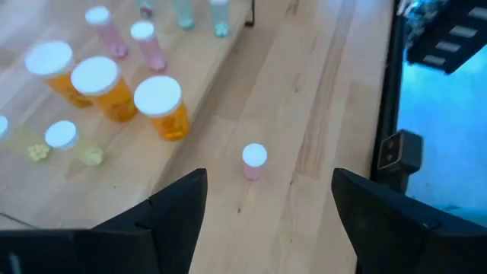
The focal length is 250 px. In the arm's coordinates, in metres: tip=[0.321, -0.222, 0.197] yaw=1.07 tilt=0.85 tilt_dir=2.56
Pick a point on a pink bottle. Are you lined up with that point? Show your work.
Pink bottle: at (254, 160)
Where the gripper would land if lowered straight down: (240, 238)
Offset right in the picture ≈ 0.010 m
Offset up in the picture ≈ 0.071 m
Picture right, in the arm's axes = (cos(yaw), sin(yaw)) = (cos(1.07), sin(1.07)) = (0.480, 0.877)
Picture up, in the arm's axes = (-sin(yaw), cos(yaw)) = (-0.877, 0.480)
Move = offset right × picture right + offset up × picture up = 0.010 × (0.480, 0.877) + 0.071 × (-0.877, 0.480) = (-0.057, 0.043) m
Goal = tip + move = (0.321, -0.222) + (-0.057, 0.043) = (0.264, -0.179) m
Length of the move = √((-0.057)² + 0.043²) = 0.071 m
Lined up (within 0.02 m)? 0.071 ≥ 0.02, so no
